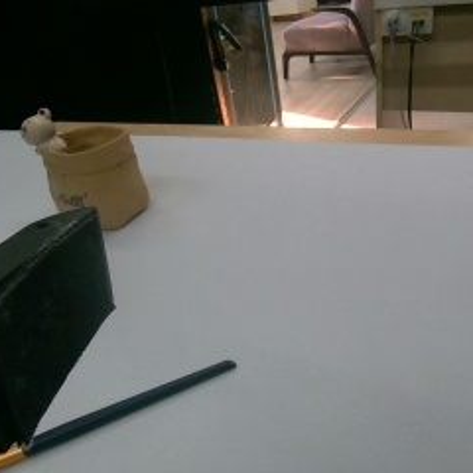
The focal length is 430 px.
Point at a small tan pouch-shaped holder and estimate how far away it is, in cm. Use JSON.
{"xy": [95, 180], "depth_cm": 35.9}
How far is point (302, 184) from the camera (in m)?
0.424
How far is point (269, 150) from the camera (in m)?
0.505
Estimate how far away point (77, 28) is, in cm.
125.2
